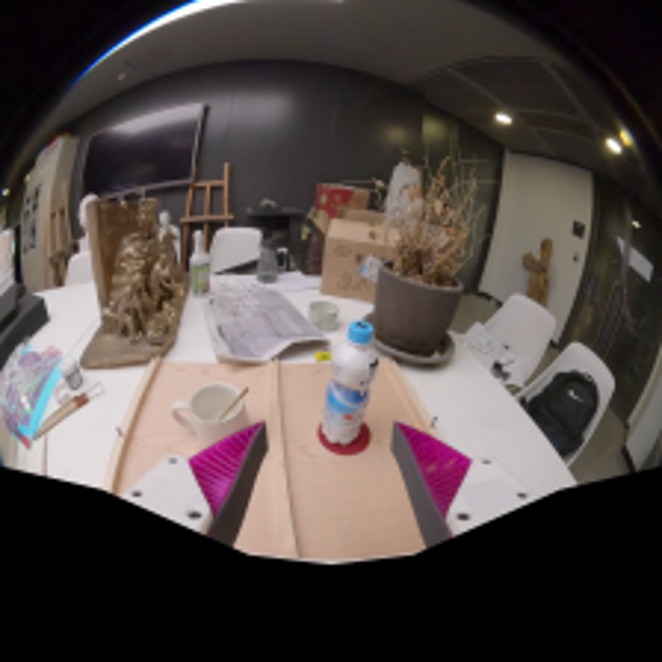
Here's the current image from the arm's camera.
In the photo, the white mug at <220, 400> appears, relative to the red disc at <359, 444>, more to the left.
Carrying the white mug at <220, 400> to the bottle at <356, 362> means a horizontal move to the right in the frame.
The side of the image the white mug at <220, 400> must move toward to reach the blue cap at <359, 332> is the right.
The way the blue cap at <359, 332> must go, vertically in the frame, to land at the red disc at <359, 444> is down.
